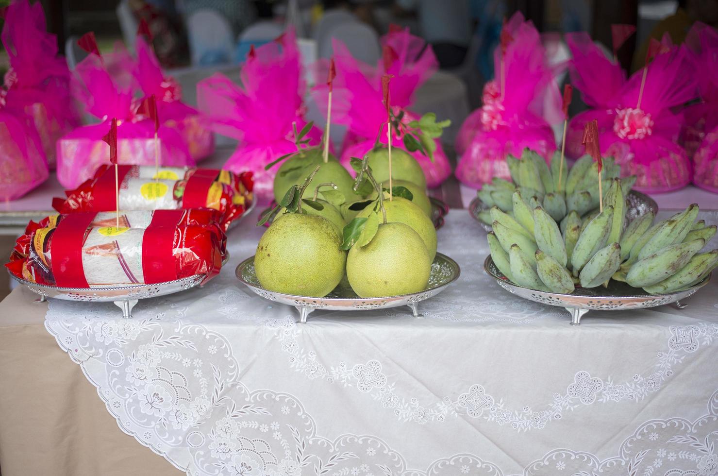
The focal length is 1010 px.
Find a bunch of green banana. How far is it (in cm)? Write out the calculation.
Location: (551, 186)
Endpoints: (477, 193), (634, 177)
Span in pixels = √((634 − 477)² + (193 − 177)²) = 158 px
True span ≈ 27.8 cm
Distance = focal length × true span ÷ span in pixels = 1010 × 27.8 ÷ 158 = 177.7 cm
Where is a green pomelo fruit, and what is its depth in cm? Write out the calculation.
Location: (300, 256)
Endpoints: (255, 255), (346, 256)
Span in pixels = √((346 − 255)² + (256 − 255)²) = 91 px
True span ≈ 12.9 cm
Distance = focal length × true span ÷ span in pixels = 1010 × 12.9 ÷ 91 = 143.2 cm
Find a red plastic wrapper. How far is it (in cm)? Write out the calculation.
Location: (115, 252)
Endpoints: (11, 256), (220, 250)
Span in pixels = √((220 − 11)² + (256 − 250)²) = 209 px
True span ≈ 31.2 cm
Distance = focal length × true span ÷ span in pixels = 1010 × 31.2 ÷ 209 = 150.8 cm
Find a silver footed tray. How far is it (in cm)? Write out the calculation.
Location: (593, 296)
Endpoints: (484, 270), (701, 287)
Span in pixels = √((701 − 484)² + (287 − 270)²) = 218 px
True span ≈ 31.5 cm
Distance = focal length × true span ÷ span in pixels = 1010 × 31.5 ÷ 218 = 145.9 cm
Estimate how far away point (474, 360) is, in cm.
146.5
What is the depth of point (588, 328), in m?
1.456
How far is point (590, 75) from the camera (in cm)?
200.3
